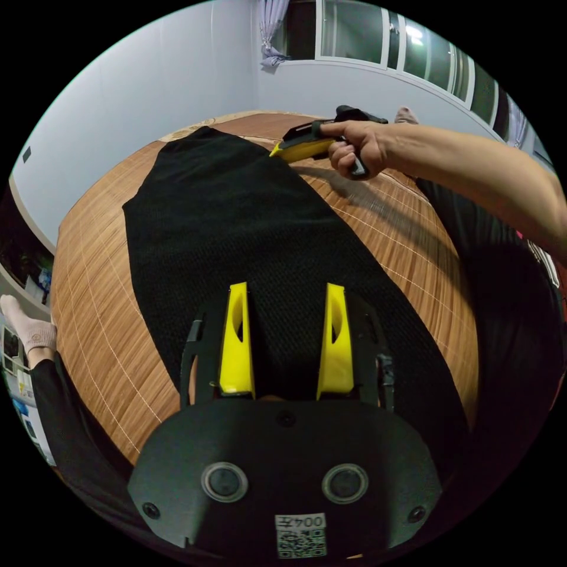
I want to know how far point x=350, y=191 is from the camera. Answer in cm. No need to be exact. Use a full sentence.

Relative to the camera, point x=350, y=191 sits at a depth of 32cm.

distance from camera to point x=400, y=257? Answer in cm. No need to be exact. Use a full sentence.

The z-distance from the camera to point x=400, y=257 is 24cm.

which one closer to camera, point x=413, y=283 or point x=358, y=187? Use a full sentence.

The nearer to the camera, of point x=413, y=283 and point x=358, y=187, is point x=413, y=283.

